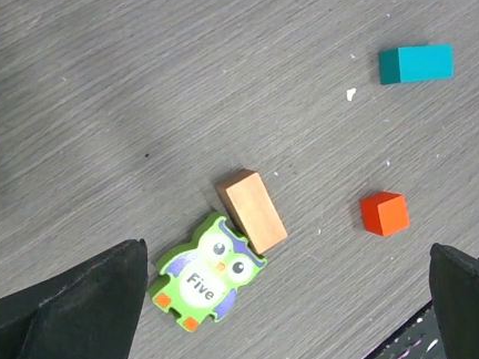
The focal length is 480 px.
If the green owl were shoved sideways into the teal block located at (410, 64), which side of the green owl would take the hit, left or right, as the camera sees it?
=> right
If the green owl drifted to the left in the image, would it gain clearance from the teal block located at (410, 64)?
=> yes
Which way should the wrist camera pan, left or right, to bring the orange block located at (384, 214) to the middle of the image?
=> right
